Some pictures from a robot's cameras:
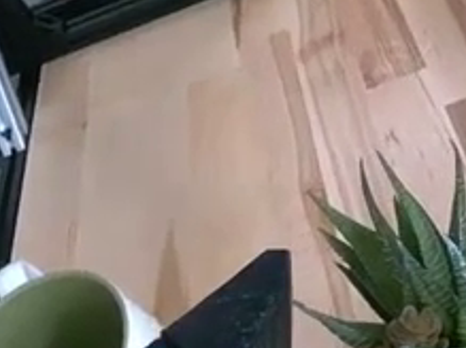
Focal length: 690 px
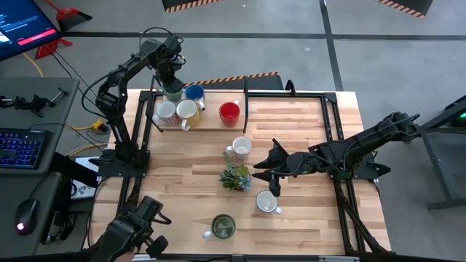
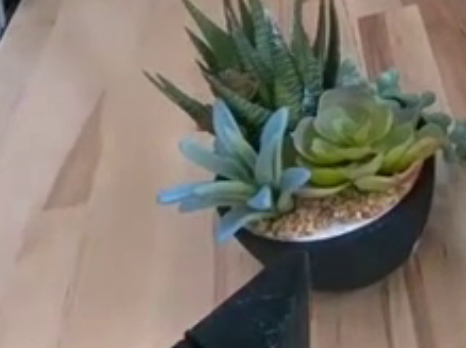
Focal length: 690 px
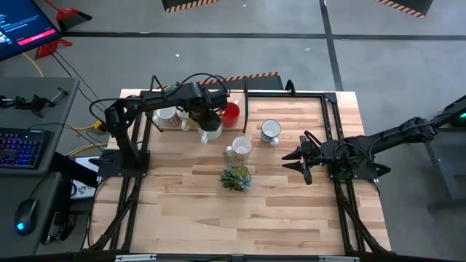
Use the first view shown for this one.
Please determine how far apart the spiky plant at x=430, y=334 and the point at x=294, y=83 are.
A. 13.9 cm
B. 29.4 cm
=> B
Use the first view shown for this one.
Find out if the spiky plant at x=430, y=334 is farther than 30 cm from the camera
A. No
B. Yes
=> A
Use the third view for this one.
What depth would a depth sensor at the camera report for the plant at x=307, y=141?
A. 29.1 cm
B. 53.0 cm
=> A
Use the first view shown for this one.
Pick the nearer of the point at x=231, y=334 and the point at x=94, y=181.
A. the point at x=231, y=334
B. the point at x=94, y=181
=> A
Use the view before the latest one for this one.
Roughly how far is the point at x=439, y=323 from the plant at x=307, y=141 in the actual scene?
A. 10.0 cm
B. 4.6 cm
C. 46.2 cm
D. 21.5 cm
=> A
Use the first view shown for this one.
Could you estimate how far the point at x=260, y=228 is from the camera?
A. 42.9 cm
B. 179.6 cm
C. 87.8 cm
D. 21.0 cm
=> A
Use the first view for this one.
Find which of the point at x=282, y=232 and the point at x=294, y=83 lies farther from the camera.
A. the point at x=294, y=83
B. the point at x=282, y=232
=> A
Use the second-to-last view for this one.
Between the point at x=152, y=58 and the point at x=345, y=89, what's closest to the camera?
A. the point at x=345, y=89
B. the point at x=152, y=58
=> A
